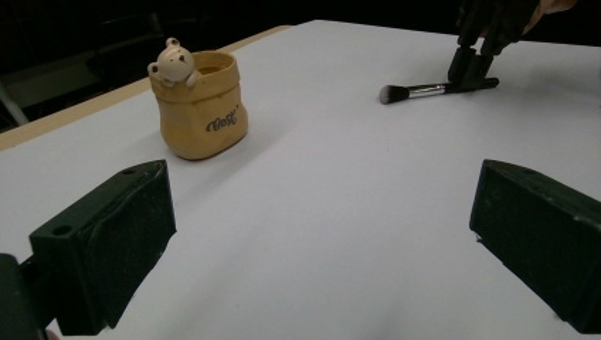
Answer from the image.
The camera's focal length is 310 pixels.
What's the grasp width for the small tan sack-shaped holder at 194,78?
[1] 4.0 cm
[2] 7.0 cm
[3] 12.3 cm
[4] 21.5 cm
[2]
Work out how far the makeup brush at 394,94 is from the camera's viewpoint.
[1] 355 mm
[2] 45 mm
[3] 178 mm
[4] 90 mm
[1]
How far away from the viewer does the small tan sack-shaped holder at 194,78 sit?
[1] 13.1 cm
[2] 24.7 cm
[2]
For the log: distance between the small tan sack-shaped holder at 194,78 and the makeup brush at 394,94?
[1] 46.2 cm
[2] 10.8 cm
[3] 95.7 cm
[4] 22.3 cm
[4]
